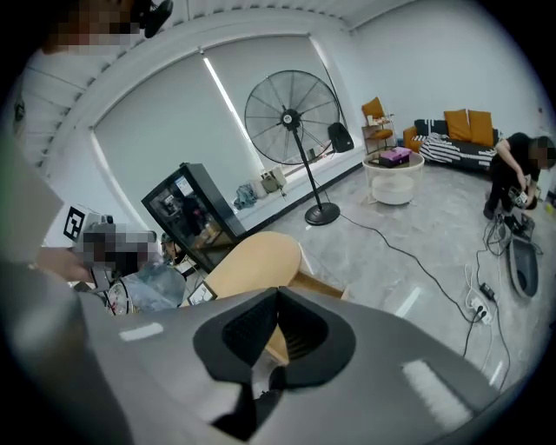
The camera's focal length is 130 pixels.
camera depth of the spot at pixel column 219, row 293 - 0.590 meters
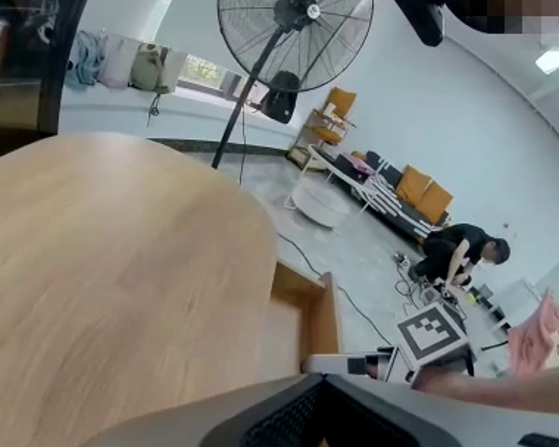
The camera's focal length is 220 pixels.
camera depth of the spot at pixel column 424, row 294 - 1.523 meters
